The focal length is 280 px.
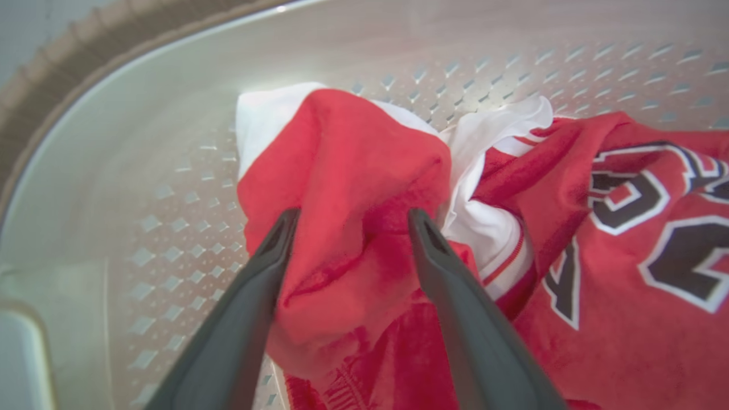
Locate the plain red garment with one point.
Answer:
(353, 154)

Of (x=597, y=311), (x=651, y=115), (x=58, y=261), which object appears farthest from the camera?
(x=651, y=115)

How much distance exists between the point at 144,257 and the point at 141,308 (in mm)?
20

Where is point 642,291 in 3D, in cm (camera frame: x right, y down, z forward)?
(9.7, 3.3, 9.2)

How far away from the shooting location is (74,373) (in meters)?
0.079

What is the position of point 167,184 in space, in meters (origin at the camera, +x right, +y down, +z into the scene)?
(-0.072, -0.004, 0.099)

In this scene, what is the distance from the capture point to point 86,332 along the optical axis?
0.273 feet

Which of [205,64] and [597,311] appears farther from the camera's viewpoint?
[597,311]

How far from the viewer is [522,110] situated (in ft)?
0.468

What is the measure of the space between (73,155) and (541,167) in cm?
18.9

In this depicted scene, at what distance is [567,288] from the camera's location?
4.36 inches

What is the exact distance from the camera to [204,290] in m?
0.130

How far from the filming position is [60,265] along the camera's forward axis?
0.074 meters

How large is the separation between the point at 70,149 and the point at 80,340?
0.060 meters

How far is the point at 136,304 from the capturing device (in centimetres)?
9.9

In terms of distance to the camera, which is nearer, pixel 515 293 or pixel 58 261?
pixel 58 261

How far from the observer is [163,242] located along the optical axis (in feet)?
0.349

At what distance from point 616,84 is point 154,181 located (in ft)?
0.649
